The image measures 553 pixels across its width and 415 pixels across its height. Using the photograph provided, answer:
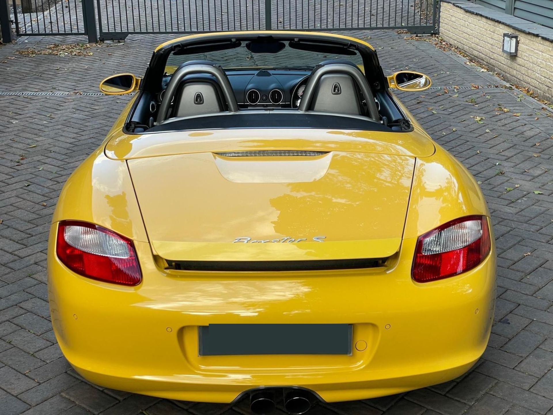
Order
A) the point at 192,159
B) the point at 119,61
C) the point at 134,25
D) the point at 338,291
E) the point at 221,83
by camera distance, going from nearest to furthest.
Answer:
the point at 338,291 < the point at 192,159 < the point at 221,83 < the point at 119,61 < the point at 134,25

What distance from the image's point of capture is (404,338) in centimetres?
236

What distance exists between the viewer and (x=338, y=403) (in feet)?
9.46

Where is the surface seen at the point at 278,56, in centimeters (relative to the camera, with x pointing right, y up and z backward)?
(1, 107, -476)

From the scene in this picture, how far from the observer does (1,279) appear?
4141 mm

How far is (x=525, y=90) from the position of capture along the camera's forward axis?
30.9 ft

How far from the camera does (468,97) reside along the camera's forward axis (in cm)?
894

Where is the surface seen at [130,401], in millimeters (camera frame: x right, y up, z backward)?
(-633, -843, -2934)

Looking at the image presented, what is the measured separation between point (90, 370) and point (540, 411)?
1.84 meters

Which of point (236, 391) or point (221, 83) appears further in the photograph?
point (221, 83)

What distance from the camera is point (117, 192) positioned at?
2.63m

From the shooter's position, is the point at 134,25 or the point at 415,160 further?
the point at 134,25

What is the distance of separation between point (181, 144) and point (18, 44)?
441 inches

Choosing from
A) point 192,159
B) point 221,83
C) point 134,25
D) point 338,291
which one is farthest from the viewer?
point 134,25

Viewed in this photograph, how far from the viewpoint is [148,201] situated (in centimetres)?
254

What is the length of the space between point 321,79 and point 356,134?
58cm

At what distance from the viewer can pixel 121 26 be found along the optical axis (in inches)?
569

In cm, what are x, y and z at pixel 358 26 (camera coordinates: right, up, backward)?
(176, 390, -1458)

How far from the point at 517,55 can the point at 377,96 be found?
6569 millimetres

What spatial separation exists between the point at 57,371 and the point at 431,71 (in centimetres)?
855

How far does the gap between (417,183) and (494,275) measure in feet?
1.52

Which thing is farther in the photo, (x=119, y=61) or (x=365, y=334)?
(x=119, y=61)

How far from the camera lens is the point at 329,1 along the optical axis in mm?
18344
